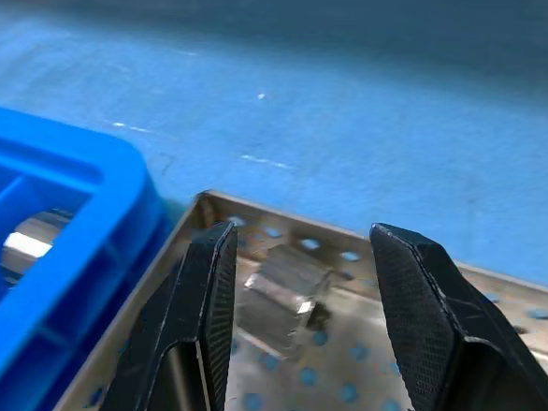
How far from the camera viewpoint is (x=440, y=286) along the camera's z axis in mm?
69

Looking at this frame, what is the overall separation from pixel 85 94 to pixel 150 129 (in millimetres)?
64

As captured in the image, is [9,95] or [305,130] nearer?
[305,130]

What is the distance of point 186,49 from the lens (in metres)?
0.257

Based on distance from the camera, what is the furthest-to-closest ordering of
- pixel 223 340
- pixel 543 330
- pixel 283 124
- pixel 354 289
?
pixel 283 124
pixel 354 289
pixel 543 330
pixel 223 340

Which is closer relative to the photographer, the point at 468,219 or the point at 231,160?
the point at 468,219

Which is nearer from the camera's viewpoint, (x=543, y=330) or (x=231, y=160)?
(x=543, y=330)

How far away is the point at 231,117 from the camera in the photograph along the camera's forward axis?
0.207 m

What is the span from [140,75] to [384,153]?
0.165m

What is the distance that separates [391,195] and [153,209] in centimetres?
10.3

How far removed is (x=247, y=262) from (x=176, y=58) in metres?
0.167

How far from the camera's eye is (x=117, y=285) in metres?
0.112

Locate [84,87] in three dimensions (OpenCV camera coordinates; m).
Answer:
(-0.124, -0.077, 0.236)

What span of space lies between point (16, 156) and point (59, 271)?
0.063 metres

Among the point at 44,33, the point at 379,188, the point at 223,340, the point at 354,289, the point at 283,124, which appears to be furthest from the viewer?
the point at 44,33

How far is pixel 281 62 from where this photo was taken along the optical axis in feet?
0.782

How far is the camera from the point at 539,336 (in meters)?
0.116

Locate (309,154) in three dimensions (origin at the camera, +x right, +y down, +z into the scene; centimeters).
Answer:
(1.8, -2.5, 18.5)

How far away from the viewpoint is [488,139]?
186 millimetres

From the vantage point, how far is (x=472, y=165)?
176mm

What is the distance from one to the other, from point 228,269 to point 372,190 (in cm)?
10.0

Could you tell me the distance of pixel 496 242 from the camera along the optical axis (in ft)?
0.490

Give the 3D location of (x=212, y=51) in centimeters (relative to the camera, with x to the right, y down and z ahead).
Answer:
(-4.2, -10.7, 25.3)
